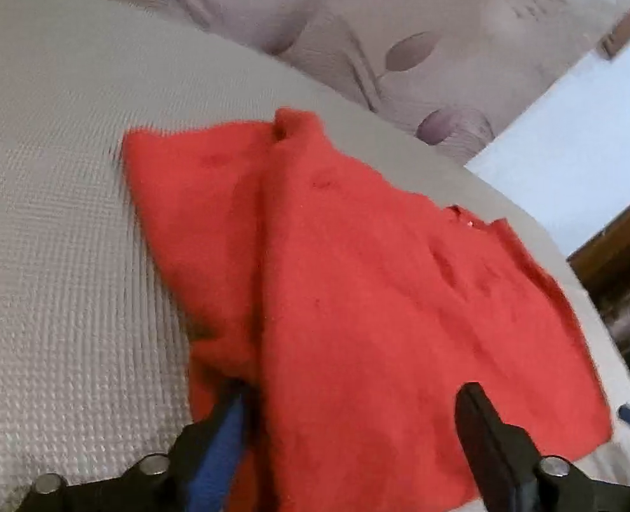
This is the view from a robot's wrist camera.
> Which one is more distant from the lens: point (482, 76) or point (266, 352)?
Point (482, 76).
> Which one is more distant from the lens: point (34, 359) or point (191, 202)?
Point (191, 202).
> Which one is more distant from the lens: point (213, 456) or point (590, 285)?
Point (590, 285).
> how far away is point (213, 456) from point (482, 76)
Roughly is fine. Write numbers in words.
Fifty-five centimetres.
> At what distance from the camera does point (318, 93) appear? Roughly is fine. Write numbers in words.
Forty-two centimetres.
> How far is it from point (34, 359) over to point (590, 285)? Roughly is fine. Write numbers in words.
One hundred thirty-nine centimetres.
